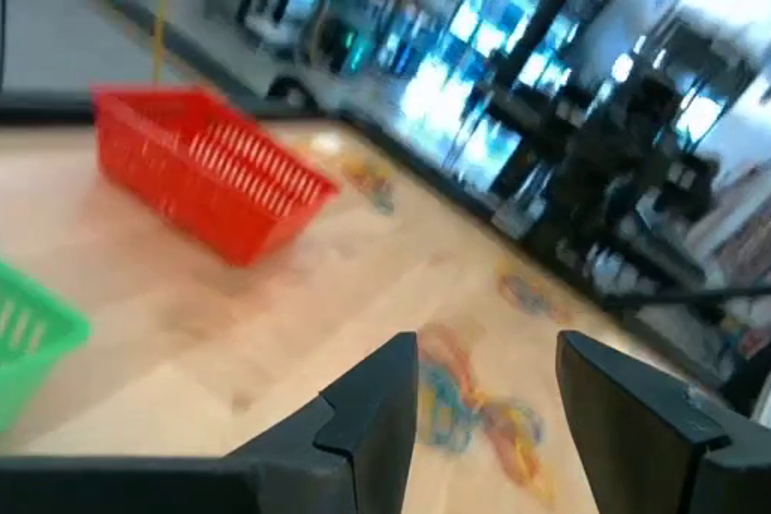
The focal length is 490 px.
Input: Give the along-axis distance from the fingertip plane to the red basket at (211, 195). Answer in a sentence.
Output: I'd say 8.6 in.
Input: Give the along-axis distance from the fingertip plane to the green basket at (18, 327). Answer in a sentence.
Output: I'd say 2.4 in.
Input: Measure the sideways offset of the red basket at (211, 195) from the jaws. Tell me briefly.
Output: About 6.3 in to the left.
Input: Work out how far left or right the green basket at (18, 327) is from the claw. Tell me briefly.
Output: Best guess: 6.4 in to the left.
